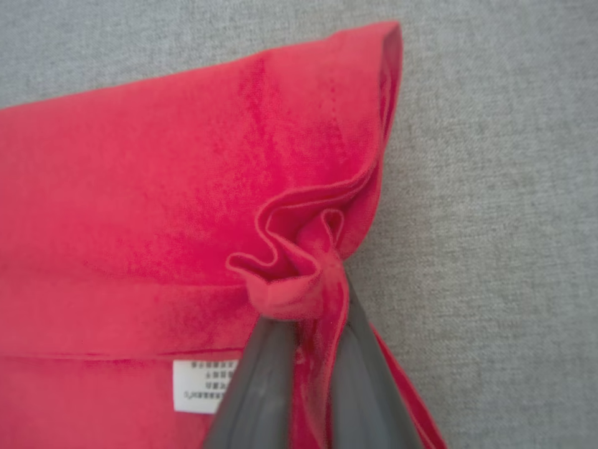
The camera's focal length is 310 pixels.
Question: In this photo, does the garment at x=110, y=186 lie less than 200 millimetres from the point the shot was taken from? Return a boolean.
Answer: true

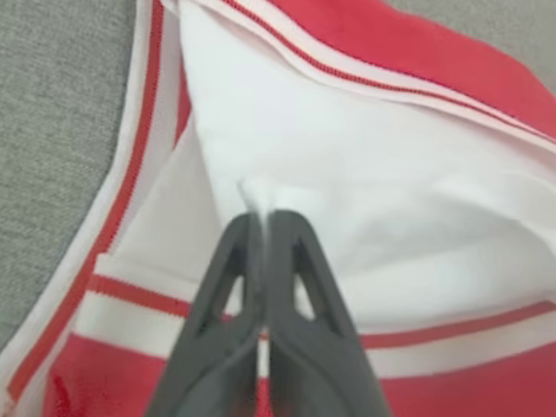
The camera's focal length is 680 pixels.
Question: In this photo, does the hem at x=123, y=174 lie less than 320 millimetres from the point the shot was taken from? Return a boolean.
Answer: true

